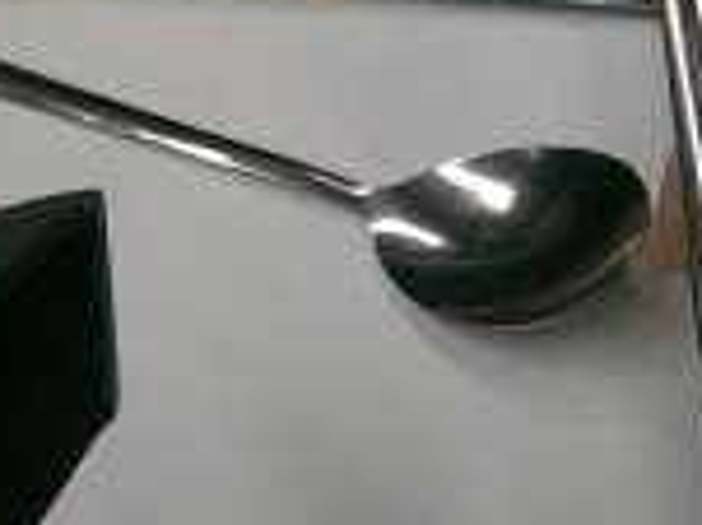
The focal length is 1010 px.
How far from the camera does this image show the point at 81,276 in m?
0.087

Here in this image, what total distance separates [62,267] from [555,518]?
0.086 meters

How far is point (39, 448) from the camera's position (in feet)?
0.271

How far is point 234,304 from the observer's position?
17.6 centimetres

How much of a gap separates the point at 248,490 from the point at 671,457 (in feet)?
0.203

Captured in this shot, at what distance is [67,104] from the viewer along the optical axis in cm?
21.0

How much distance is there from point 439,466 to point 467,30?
0.094 meters

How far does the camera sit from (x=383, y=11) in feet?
0.697

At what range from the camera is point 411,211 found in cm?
16.6

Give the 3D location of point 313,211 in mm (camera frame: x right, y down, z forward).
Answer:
(-6, -10, 184)

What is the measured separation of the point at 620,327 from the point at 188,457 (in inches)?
2.73

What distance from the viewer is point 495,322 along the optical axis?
15.3 centimetres

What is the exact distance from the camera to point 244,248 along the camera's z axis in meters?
0.182

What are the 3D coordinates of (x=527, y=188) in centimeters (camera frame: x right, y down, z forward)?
(2.8, -1.2, 15.4)

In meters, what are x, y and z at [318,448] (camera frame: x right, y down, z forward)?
(-0.004, 0.027, 0.157)

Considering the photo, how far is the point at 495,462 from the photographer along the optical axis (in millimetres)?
150

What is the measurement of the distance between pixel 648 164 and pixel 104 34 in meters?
0.122
